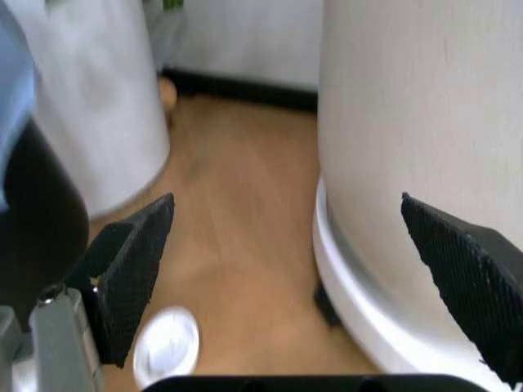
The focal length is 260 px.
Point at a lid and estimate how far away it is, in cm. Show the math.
Pixel: (166, 355)
Opposite edges: (133, 355), (199, 335)
Apparent span = √((199 - 133)² + (355 - 335)²) = 69 px
Physical span ≈ 9.4 cm
Distance from the camera = focal length × physical span / apparent span = 260 × 9.4 / 69 = 35.4 cm
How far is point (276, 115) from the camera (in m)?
0.772
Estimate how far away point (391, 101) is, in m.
0.184
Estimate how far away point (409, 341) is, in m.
0.259
